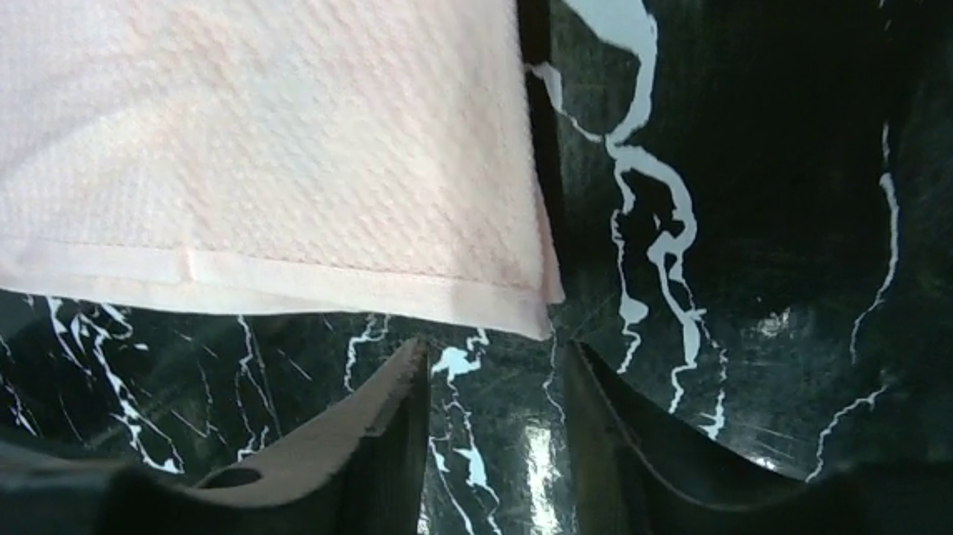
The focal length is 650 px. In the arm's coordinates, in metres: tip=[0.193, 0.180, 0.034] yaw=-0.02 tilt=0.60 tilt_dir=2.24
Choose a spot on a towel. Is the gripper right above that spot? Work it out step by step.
Towel: at (248, 95)
Spot straight below the gripper: (531, 315)
Gap right in the image ≈ -0.080 m
Gap up in the image ≈ 0.051 m
Image right, in the arm's axes = (cos(yaw), sin(yaw)) = (cos(-0.02), sin(-0.02)) = (1.000, -0.020)
Image up, in the arm's axes = (-sin(yaw), cos(yaw)) = (0.020, 1.000)
Move = gap right × image right + gap up × image up = -0.080 × (1.000, -0.020) + 0.051 × (0.020, 1.000) = (-0.079, 0.053) m
New position = tip + move = (0.193, 0.180) + (-0.079, 0.053) = (0.114, 0.233) m
Distance to move = √((-0.079)² + 0.053²) = 0.095 m
Lined up (within 0.02 m)? 0.095 ≥ 0.02, so no
